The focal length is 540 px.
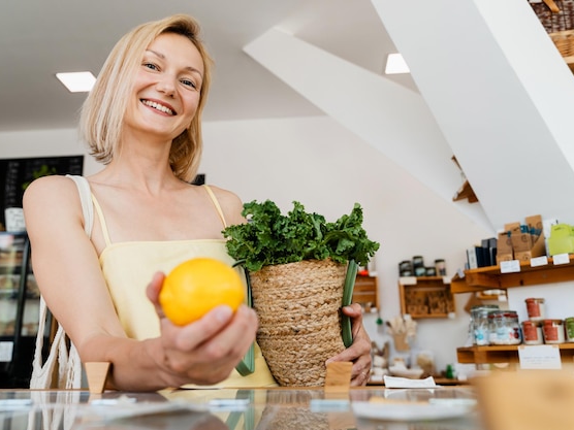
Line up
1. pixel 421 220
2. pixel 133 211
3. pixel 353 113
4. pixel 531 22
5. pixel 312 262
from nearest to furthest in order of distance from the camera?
pixel 312 262, pixel 133 211, pixel 531 22, pixel 353 113, pixel 421 220

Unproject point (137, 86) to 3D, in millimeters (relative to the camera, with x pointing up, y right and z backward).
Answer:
(280, -323, -1174)

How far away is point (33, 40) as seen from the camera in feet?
11.7

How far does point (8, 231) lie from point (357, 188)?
115 inches

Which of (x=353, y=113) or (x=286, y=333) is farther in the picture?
(x=353, y=113)

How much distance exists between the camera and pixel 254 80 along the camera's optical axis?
4212 mm

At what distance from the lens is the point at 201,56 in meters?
1.32

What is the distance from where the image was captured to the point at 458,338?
14.3ft

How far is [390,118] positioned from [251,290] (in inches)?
98.7

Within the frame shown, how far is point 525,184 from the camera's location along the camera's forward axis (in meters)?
2.51

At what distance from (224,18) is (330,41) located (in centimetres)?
78

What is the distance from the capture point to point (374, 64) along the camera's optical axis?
4.10 m

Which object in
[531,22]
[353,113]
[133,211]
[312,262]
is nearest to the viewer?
[312,262]

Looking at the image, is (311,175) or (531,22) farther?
(311,175)

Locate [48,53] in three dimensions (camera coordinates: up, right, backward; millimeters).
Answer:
(1114, -1642, -3711)

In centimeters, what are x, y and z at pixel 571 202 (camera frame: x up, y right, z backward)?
(6, 128, -246)

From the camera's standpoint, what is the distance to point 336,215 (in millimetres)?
4635

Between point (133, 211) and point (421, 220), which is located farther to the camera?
point (421, 220)

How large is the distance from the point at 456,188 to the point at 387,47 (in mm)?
1298

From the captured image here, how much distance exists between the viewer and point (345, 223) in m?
1.02

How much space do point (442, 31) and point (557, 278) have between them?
135 cm

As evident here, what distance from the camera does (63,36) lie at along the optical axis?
3.53 meters

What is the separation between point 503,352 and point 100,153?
2290mm
